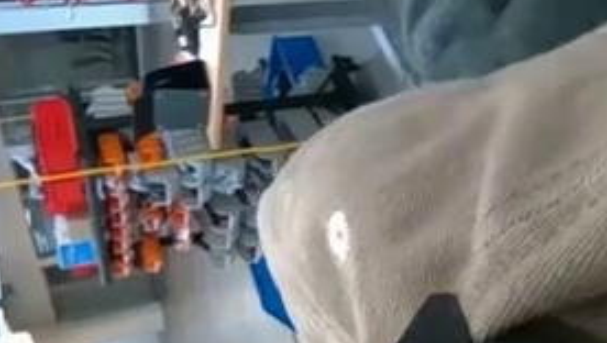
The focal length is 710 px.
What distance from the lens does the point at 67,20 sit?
17.594 feet

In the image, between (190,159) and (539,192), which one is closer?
(539,192)

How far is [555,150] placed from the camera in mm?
101

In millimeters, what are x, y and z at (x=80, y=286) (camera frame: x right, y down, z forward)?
(-1642, 874, 5577)

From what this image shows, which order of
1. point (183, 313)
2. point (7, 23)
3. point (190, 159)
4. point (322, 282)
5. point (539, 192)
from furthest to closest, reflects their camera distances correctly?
1. point (183, 313)
2. point (7, 23)
3. point (190, 159)
4. point (322, 282)
5. point (539, 192)

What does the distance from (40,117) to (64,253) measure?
25.86 inches

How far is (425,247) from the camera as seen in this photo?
105 mm

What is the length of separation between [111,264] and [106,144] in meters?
0.691

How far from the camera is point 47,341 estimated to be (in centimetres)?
548.3

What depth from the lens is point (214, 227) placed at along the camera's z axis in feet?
10.754

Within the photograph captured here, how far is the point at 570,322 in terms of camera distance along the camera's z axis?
9.1cm

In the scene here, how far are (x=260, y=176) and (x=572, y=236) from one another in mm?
2928

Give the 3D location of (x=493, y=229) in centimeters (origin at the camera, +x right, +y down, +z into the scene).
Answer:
(2.6, 0.8, 9.6)

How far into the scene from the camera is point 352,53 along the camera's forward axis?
3293mm

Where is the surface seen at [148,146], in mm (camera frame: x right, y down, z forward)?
(-572, -91, 2819)

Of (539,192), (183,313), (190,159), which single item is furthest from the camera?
(183,313)

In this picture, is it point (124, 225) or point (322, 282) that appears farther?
point (124, 225)

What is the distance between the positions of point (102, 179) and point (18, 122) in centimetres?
285.9

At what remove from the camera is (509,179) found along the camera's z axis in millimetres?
100

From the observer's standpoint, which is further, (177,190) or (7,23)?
(7,23)

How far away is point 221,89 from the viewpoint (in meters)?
2.504

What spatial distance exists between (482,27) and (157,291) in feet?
19.605
